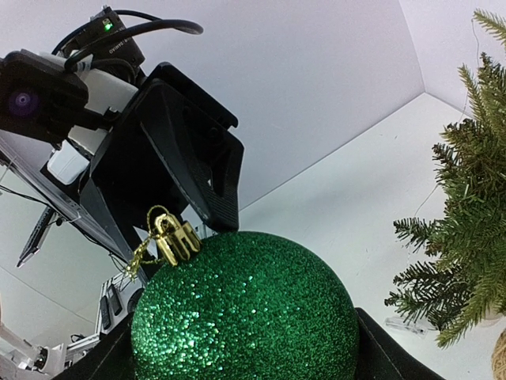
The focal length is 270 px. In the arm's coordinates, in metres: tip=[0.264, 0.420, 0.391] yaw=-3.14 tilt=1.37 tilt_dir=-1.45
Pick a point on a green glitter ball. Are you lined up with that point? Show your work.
Green glitter ball: at (255, 308)
Going straight down, the gripper lands at: (245, 329)
Error right in the picture ≈ 0.019 m
Error up in the picture ≈ -0.006 m (as if seen from straight overhead; perspective puts the point's pixel above the landing spot)
Picture right, in the arm's axes = (cos(yaw), sin(yaw)) = (cos(-3.14), sin(-3.14)) = (-1.000, -0.002)
Picture up, in the arm's axes = (-sin(yaw), cos(yaw)) = (0.002, -1.000)
Move = error right × picture right + error up × picture up = 0.019 × (-1.000, -0.002) + (-0.006) × (0.002, -1.000) = (-0.019, 0.006) m
Target = tip + move = (0.264, 0.420) + (-0.019, 0.006) = (0.245, 0.426) m
Length of the move = √((-0.019)² + 0.006²) = 0.01992 m
Lined up (within 0.02 m)? 0.01992 < 0.02, so yes
